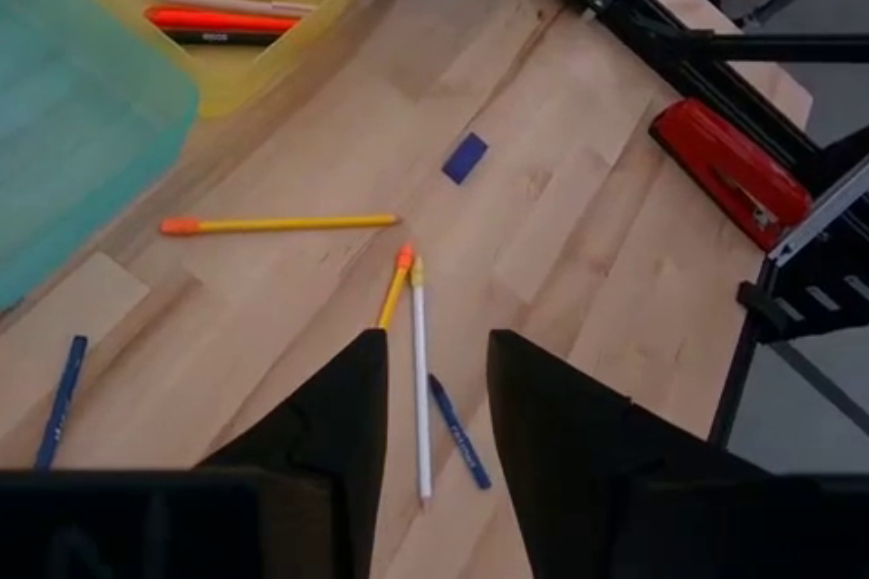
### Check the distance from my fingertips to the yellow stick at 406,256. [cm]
34.4 cm

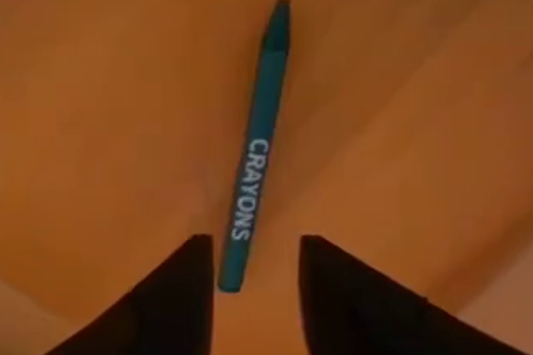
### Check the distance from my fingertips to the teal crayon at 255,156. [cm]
4.6 cm

